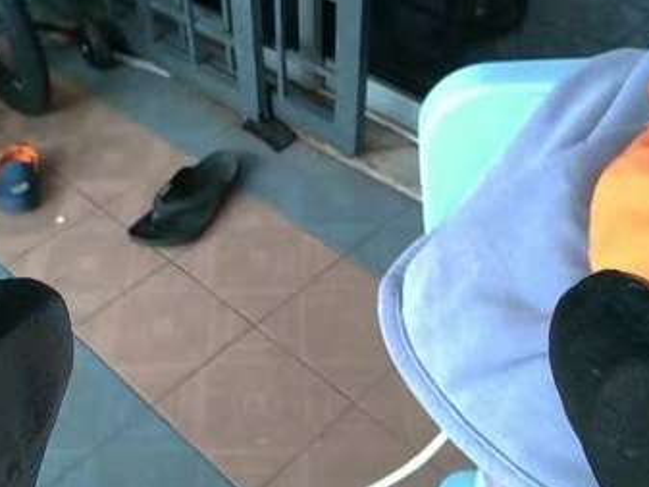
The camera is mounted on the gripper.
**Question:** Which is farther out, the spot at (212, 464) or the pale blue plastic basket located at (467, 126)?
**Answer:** the spot at (212, 464)

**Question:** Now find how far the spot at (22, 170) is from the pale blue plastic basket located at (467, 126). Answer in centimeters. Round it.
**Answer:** roughly 95 cm

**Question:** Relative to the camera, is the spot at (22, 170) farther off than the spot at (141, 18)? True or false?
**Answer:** false

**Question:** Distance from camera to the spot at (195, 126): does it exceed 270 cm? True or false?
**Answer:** false

